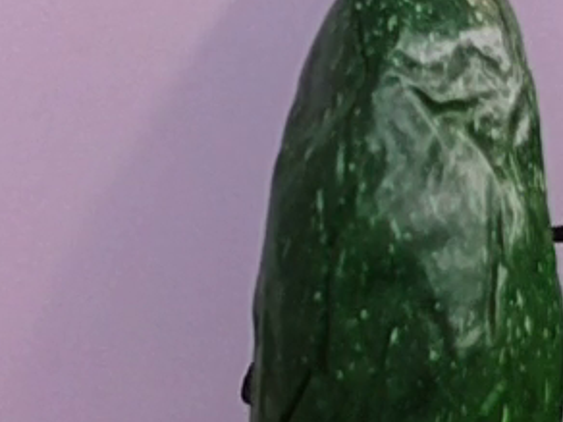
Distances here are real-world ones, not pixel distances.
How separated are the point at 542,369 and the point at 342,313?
0.081 feet

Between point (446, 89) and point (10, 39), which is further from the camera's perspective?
point (10, 39)

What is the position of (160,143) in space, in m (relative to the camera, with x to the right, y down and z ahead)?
(-0.127, -0.069, 0.679)

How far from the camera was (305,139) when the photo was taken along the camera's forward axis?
0.079 meters

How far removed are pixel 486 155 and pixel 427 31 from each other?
1.7 cm

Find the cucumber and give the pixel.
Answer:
(411, 301)

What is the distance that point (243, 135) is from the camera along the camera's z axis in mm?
751

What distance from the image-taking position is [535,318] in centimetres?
7.1

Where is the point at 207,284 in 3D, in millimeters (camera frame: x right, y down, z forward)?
(-84, 82, 732)

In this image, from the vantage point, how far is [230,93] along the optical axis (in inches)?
28.77

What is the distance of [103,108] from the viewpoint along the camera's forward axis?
0.633 metres

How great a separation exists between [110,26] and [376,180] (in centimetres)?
61.1

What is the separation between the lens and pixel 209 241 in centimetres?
72.9

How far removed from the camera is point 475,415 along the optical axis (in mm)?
67

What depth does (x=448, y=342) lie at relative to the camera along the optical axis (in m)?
0.068

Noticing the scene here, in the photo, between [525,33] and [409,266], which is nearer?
[409,266]

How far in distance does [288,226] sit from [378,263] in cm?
1.3

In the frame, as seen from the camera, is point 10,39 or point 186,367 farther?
point 186,367
